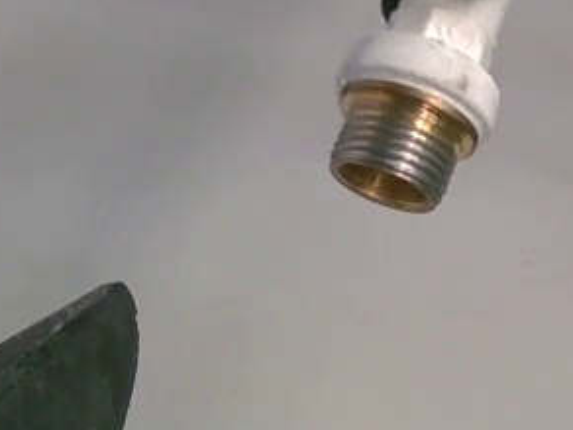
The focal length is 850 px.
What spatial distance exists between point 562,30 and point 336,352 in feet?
0.837

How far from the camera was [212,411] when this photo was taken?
0.451m

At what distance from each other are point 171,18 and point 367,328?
0.867 feet

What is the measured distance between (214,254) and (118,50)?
174 mm

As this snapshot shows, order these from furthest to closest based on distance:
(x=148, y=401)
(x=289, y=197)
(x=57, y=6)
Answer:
(x=57, y=6)
(x=289, y=197)
(x=148, y=401)

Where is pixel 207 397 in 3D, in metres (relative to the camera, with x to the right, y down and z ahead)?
(-0.040, 0.096, 0.455)

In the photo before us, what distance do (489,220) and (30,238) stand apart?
271 millimetres

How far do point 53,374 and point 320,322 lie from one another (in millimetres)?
351

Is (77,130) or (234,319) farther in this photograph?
(77,130)

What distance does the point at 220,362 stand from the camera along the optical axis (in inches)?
18.24

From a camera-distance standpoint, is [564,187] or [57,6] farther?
[57,6]

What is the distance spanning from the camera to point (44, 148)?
55.3cm

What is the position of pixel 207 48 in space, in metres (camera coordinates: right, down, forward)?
(-0.050, -0.110, 0.569)

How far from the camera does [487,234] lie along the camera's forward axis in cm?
46.8

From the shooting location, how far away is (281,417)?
44.2 cm

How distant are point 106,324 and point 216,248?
36.0 cm

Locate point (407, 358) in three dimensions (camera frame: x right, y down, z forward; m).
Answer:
(0.065, 0.076, 0.444)

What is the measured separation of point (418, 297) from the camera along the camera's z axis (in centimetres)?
45.8

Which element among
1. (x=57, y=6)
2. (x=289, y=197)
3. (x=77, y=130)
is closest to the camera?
(x=289, y=197)

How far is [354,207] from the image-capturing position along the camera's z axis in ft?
1.614

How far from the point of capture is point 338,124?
1.712 feet

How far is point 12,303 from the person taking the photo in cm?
50.4

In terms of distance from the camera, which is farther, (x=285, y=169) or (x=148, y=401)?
(x=285, y=169)
